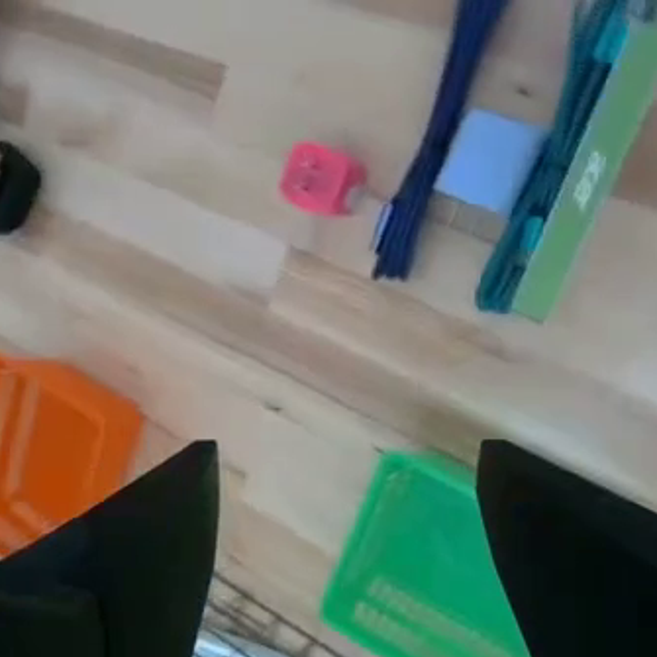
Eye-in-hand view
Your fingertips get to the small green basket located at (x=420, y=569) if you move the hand 6.5 centimeters right, 19.8 centimeters down and 22.3 centimeters forward.
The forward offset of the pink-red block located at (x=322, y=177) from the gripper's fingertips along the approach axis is 25.6 centimeters.
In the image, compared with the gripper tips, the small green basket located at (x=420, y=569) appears lower.
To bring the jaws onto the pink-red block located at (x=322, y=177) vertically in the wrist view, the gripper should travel 3.0 centimeters up.
